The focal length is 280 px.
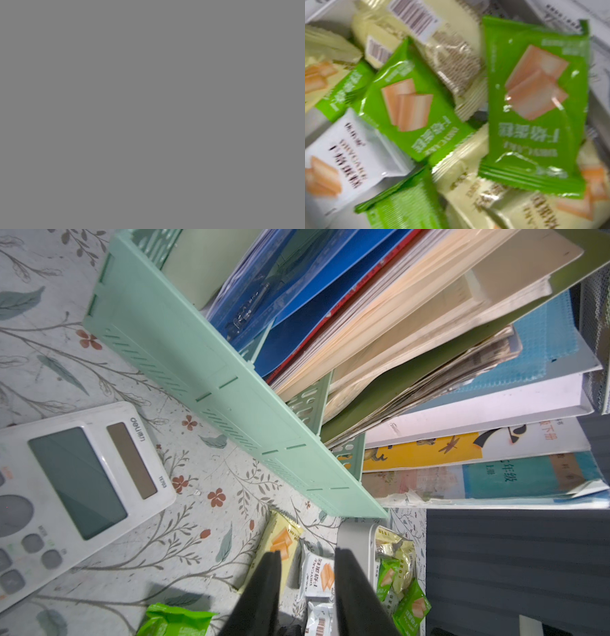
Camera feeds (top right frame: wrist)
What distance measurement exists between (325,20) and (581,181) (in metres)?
0.161

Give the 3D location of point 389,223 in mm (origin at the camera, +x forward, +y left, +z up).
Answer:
(174, 40, -59)

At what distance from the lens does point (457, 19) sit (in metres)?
0.138

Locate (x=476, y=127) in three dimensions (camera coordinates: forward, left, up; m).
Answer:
(0.176, -0.012, -0.007)

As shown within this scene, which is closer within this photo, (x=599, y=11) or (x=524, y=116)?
(x=524, y=116)

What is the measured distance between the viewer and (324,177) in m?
0.188

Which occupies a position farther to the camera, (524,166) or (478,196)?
(478,196)

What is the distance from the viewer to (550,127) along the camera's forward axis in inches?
5.10

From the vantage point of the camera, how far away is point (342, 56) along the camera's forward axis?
17.4cm

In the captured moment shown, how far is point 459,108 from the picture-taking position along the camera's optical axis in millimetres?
152

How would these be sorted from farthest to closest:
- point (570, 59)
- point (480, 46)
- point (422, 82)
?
point (422, 82)
point (480, 46)
point (570, 59)

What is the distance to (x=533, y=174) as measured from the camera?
5.47 inches

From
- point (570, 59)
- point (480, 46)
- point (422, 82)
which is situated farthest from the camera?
point (422, 82)

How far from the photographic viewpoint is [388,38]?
17.2 centimetres

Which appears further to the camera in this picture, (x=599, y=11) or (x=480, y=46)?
(x=599, y=11)

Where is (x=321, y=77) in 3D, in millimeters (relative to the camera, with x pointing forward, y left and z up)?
(175, 83, 22)

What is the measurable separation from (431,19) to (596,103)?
9.0cm

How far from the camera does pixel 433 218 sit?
17.1 centimetres

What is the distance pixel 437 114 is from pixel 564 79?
0.077 m

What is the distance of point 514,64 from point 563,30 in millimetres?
85

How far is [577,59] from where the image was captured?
0.386 feet

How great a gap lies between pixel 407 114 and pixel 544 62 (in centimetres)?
8.5

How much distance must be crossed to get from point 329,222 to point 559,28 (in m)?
0.201
